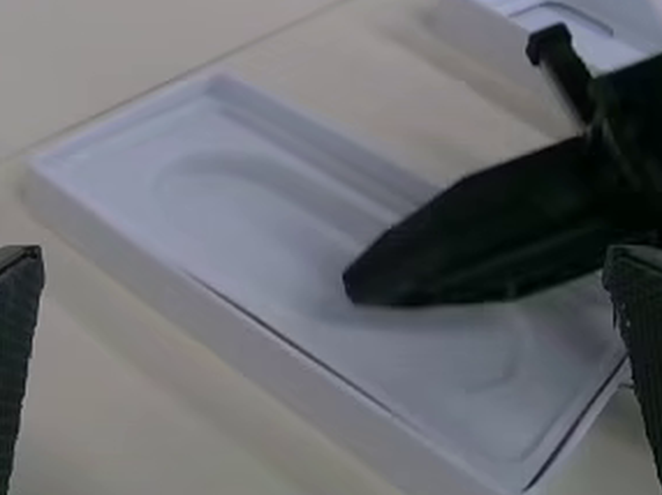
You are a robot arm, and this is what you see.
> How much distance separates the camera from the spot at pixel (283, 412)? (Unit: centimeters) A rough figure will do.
24cm
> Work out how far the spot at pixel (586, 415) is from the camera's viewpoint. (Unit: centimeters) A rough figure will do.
25cm
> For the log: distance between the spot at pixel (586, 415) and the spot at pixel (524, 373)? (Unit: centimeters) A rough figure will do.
2cm
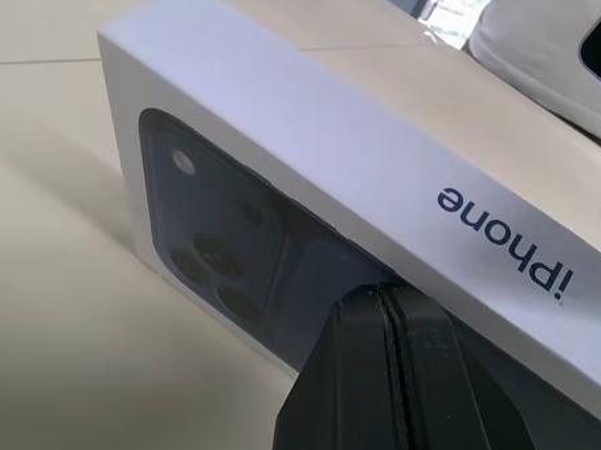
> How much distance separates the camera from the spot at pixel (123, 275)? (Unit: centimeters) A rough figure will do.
16cm
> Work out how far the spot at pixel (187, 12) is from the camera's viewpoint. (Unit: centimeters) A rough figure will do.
11cm
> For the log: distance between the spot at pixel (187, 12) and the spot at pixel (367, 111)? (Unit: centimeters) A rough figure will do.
4cm
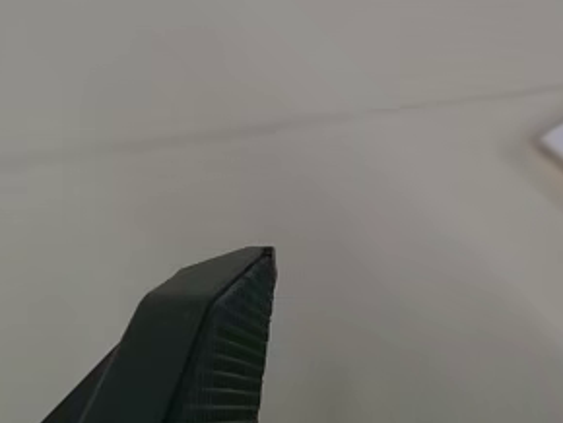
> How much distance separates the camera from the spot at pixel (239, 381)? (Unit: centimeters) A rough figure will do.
8cm
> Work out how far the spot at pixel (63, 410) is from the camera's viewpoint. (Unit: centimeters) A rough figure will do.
7cm
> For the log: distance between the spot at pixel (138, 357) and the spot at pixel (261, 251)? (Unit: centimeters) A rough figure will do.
3cm
